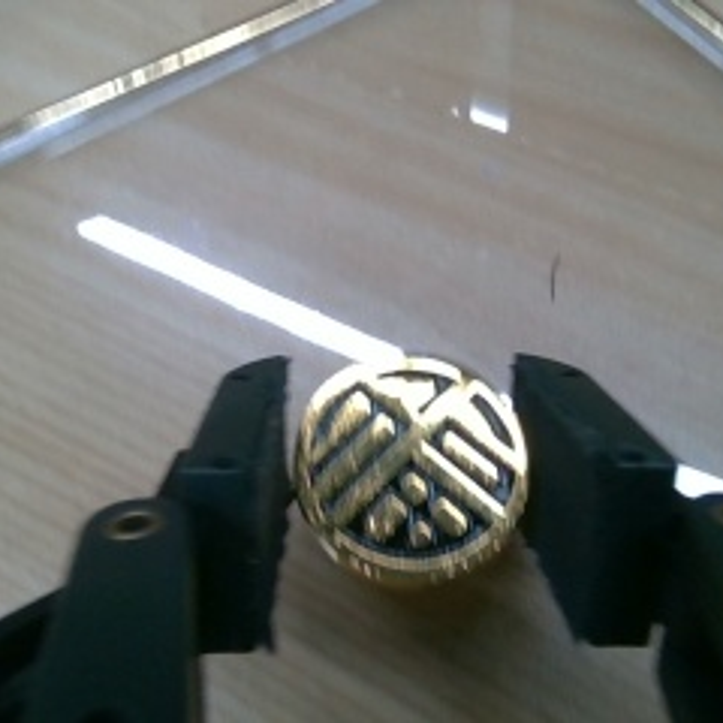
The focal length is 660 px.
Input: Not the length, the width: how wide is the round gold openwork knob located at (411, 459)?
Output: 0.028 metres
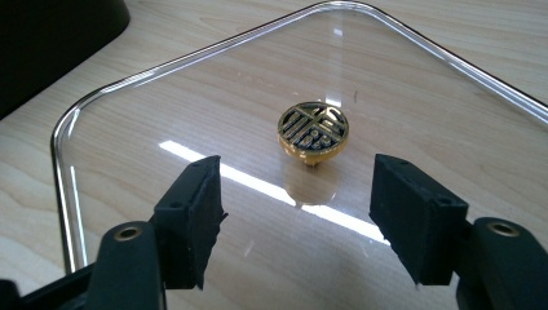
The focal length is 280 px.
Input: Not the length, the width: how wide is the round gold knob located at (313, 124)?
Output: 0.031 metres
